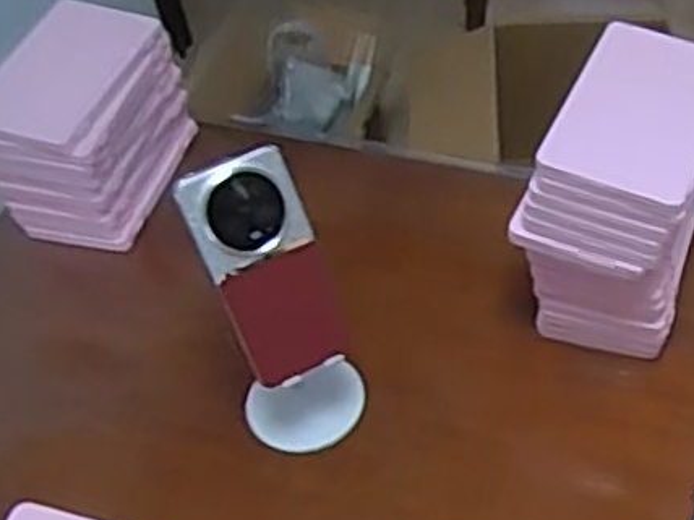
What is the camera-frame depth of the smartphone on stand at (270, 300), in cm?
75.3
